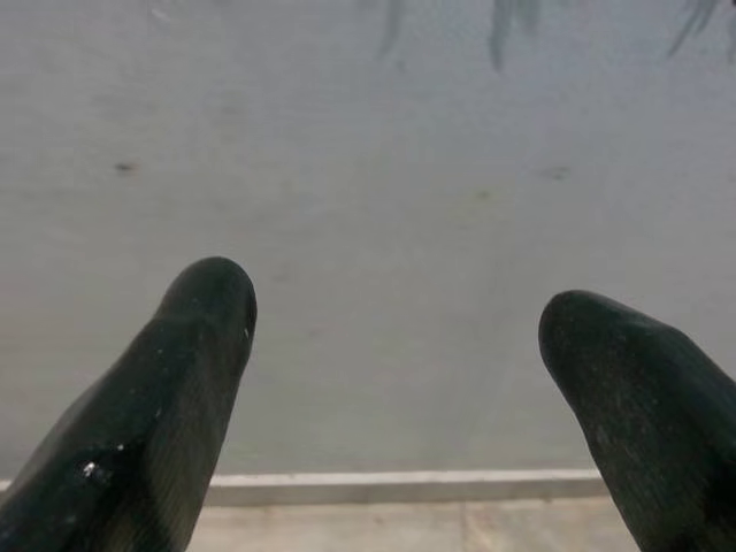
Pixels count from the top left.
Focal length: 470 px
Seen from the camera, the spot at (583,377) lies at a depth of 0.087 metres.
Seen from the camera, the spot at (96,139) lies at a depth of 0.392 metres.
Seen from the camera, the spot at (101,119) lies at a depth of 0.381 metres.
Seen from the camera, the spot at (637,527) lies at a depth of 0.072 metres.
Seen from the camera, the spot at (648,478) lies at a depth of 0.069 metres.
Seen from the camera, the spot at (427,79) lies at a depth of 0.383 metres.
